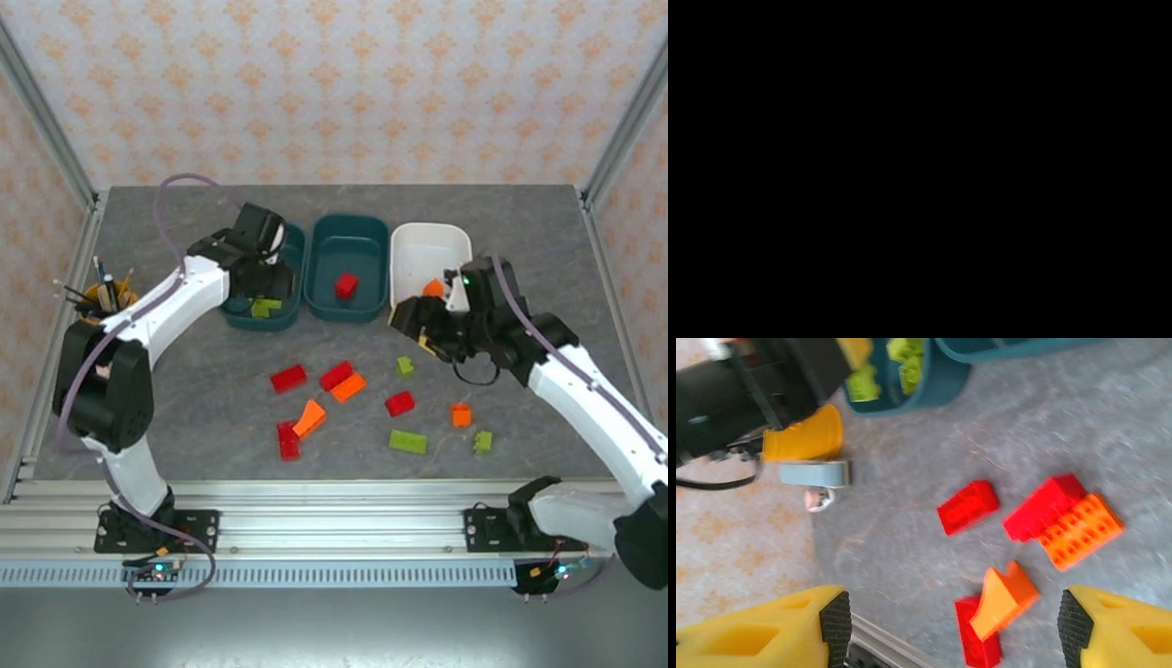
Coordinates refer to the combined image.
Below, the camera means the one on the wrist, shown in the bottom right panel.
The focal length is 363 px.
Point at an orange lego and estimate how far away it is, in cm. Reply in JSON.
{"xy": [1003, 602], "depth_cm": 30.1}
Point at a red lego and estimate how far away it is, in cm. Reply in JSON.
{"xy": [977, 645], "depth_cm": 34.5}
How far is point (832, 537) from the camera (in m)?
0.624
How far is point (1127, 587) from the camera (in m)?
0.256
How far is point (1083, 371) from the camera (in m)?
0.271
